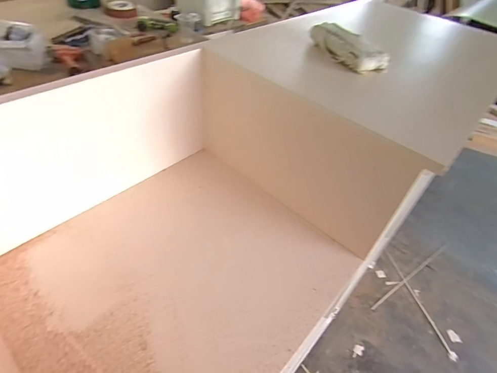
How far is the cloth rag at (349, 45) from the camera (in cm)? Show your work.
Edges: (312, 26), (384, 70)
True size ≈ 19.1 cm
Apparent size = √((384 − 312)² + (70 − 26)²) = 84 px
Focal length ≈ 310 px
Depth = focal length × true size / apparent size = 310 × 19.1 / 84 = 70.5 cm
